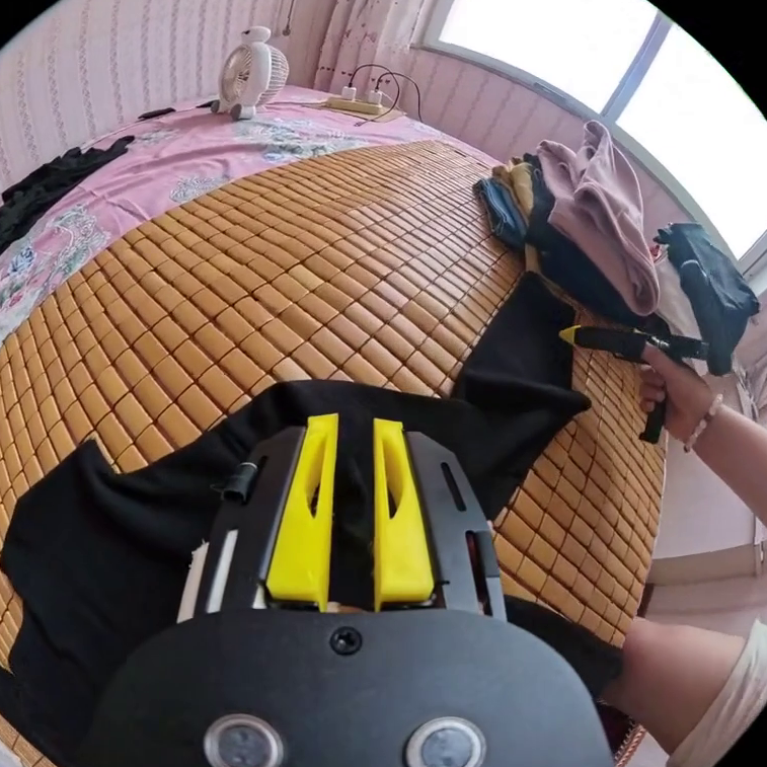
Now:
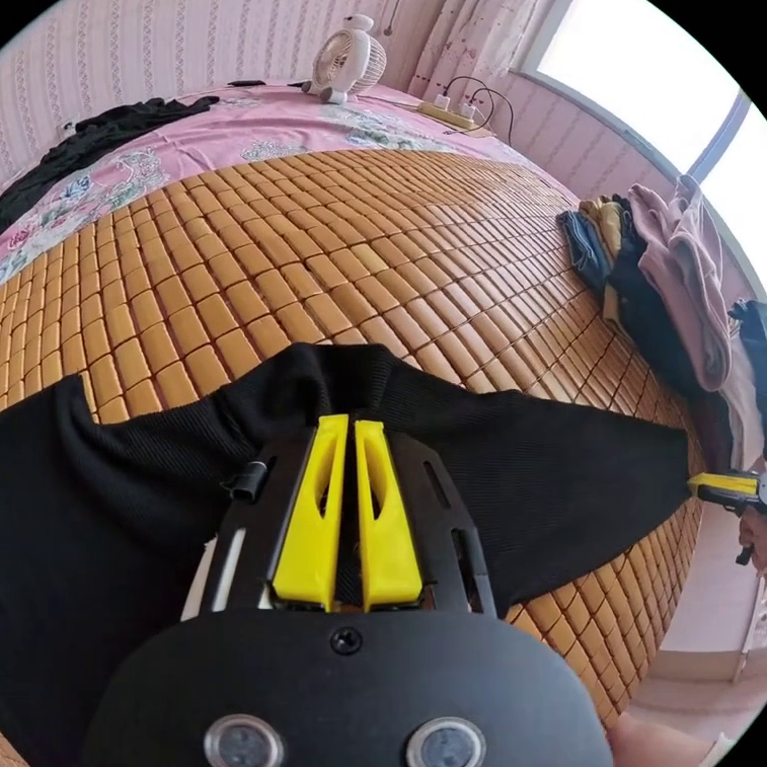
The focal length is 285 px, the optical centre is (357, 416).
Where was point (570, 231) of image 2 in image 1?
[487, 198]
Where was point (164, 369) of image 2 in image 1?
[163, 413]
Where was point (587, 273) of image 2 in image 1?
[505, 236]
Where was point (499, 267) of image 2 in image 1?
[421, 254]
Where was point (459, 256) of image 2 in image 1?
[383, 254]
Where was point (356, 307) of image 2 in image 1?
[303, 324]
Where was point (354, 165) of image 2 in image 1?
[275, 186]
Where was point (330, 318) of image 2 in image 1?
[285, 339]
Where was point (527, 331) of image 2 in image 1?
[453, 307]
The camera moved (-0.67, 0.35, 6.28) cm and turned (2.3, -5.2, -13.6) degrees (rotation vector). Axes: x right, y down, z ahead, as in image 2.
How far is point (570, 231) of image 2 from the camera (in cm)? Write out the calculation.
Same point in image 1: (487, 198)
Lens distortion: too large to triangulate
Depth by eye ≈ 45.8 cm
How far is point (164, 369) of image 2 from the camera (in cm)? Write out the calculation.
Same point in image 1: (163, 413)
Lens distortion: too large to triangulate
Depth by eye ≈ 20.8 cm
